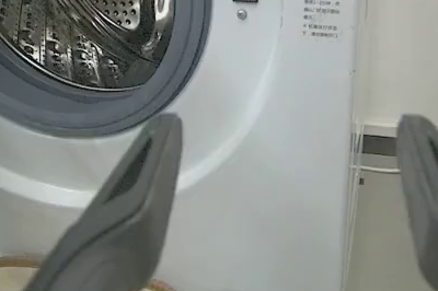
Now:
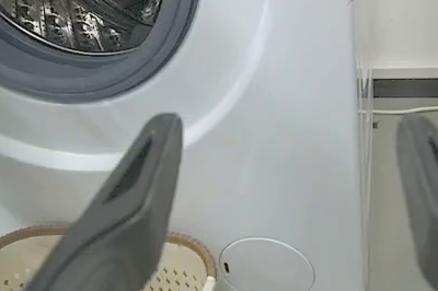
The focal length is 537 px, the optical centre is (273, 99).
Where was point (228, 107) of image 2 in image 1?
[220, 159]
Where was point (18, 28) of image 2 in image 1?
[18, 55]
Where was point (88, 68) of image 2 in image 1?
[84, 103]
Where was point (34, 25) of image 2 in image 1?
[34, 50]
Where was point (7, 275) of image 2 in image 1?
out of view
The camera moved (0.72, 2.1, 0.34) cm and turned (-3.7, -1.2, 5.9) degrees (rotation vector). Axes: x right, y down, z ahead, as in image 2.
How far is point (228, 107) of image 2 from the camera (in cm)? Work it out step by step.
Same point in image 1: (220, 159)
Lens distortion: small
With the camera's turn undone = (220, 159) rotated by (3.7, 1.2, -5.9) degrees = (236, 129)
Disparity in y = 129 - 107 = 22 px
Pixels from centre = 129 - 99 = 30 px
Depth = (focal length × move down - pixels from centre × move ahead) / disparity = (537 × 2.1 - 30 × 0.34) / 22 = (1127.7 - 10.2) / 22 = 1117.5 / 22 = 50.8 cm
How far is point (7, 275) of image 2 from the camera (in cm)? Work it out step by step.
Same point in image 1: out of view, so can't triangulate
Estimated depth ≈ 63.7 cm
